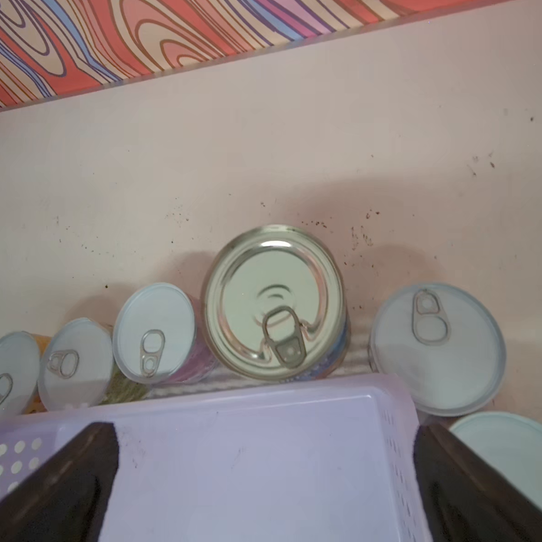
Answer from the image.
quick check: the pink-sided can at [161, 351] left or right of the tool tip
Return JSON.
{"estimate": "left"}
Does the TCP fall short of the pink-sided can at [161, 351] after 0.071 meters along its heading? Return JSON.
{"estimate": true}
